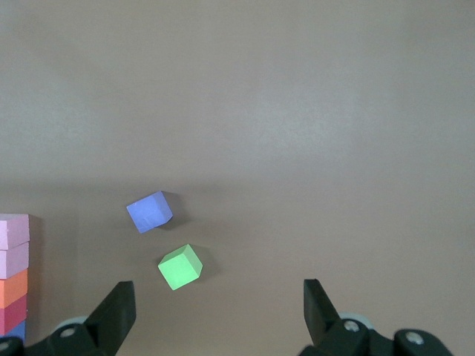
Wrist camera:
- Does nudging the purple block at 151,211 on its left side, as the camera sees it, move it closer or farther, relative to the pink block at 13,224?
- Farther
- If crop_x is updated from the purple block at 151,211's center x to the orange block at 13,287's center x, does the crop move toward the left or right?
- Left
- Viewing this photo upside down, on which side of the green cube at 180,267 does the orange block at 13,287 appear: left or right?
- Right
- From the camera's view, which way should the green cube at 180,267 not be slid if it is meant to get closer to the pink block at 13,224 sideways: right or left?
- Right
